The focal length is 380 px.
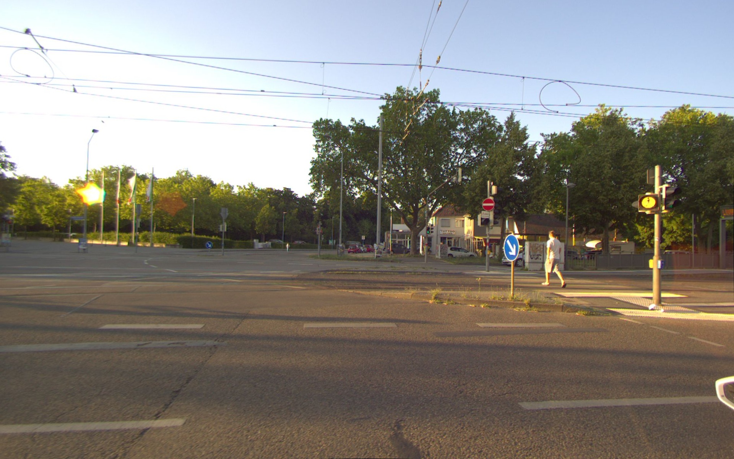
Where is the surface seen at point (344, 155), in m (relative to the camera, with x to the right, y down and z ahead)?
(-2.41, -7.06, 36.03)

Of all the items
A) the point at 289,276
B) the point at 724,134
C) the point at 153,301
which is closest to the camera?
the point at 153,301

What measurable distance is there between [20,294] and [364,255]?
24.8m

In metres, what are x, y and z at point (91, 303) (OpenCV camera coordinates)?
(-5.07, 1.25, 6.86)

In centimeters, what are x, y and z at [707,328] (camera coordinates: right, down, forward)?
(594, 162, 663)

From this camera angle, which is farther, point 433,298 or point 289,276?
point 289,276

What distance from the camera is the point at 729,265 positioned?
2189cm

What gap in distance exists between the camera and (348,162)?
36.5 m

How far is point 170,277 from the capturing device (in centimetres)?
1110

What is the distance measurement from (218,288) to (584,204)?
32963 millimetres

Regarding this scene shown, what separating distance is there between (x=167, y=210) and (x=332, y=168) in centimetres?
3641

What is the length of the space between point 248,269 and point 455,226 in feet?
187

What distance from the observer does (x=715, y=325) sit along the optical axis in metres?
6.91

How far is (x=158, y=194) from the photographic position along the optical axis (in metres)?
61.9

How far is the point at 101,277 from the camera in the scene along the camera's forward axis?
1056cm

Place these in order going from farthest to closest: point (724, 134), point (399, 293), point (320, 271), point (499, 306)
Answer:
point (724, 134) > point (320, 271) > point (399, 293) > point (499, 306)

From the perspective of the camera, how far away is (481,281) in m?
12.2

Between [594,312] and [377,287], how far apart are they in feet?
16.1

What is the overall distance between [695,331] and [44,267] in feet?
59.8

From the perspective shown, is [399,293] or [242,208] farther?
[242,208]

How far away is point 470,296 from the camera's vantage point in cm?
844

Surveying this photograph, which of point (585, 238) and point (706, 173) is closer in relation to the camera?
point (706, 173)

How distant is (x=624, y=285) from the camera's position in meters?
12.1
